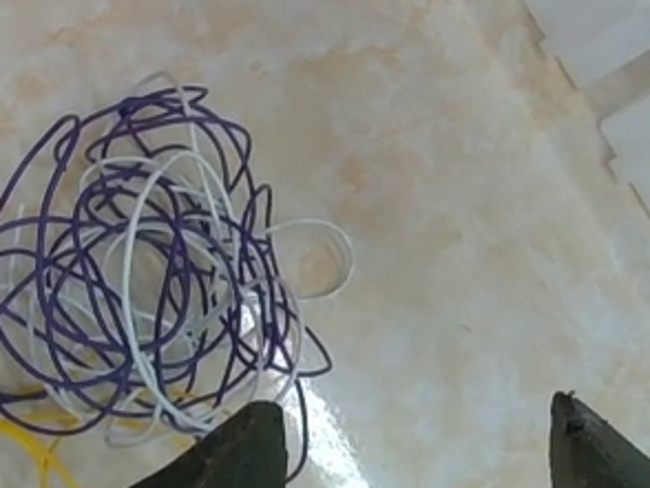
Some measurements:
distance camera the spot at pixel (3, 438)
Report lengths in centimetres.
29.9cm
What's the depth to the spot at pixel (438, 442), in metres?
0.361m
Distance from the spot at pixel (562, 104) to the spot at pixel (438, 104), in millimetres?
74mm
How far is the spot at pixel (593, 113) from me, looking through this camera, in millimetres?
437mm
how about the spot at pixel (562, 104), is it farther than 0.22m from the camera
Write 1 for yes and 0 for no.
1
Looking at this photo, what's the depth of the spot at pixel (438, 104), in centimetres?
40.2cm
